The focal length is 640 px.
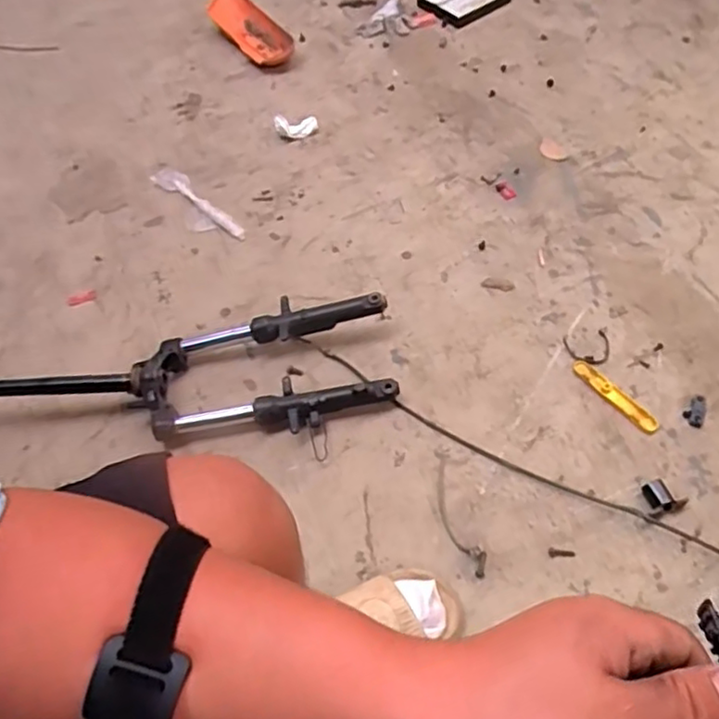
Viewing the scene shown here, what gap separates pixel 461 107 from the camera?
4.477ft

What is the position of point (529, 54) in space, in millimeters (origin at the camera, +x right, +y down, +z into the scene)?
(402, -722, 1469)

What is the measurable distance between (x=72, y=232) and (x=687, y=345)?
1.142 m

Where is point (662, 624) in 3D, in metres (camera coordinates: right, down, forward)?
(0.128, 0.112, 0.265)

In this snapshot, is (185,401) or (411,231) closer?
(185,401)

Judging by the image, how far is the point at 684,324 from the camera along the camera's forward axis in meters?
1.018

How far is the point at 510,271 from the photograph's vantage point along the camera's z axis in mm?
1114

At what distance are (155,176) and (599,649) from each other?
124.6 centimetres

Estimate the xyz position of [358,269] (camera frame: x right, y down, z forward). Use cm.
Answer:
(-0.1, -16.6, 116.2)

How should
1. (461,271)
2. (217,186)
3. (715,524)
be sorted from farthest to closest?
1. (217,186)
2. (461,271)
3. (715,524)

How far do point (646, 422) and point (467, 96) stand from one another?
0.828 metres

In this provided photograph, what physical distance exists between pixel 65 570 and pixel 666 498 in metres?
0.797

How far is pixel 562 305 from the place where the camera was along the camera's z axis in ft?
3.495

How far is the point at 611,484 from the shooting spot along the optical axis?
891 millimetres

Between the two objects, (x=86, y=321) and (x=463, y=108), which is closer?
(x=86, y=321)

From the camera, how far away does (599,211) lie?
1.172 m

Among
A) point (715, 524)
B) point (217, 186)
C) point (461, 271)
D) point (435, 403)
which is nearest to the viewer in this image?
point (715, 524)

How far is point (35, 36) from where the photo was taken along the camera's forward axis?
1524 mm

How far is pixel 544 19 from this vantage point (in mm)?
1538

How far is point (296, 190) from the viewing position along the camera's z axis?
1.280 metres

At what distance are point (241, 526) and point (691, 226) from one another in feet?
3.567

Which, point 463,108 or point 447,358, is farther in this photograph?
point 463,108

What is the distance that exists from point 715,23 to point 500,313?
1064mm
